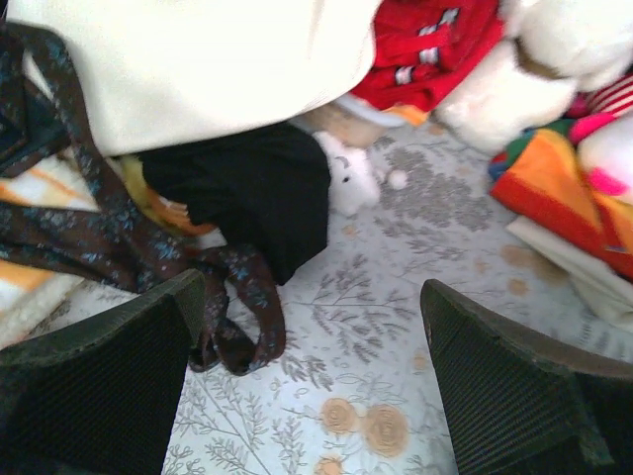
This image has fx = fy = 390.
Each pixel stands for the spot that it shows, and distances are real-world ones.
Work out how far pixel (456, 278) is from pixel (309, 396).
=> 19.1 cm
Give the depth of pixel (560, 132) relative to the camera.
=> 44.7 cm
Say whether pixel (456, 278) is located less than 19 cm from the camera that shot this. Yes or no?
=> no
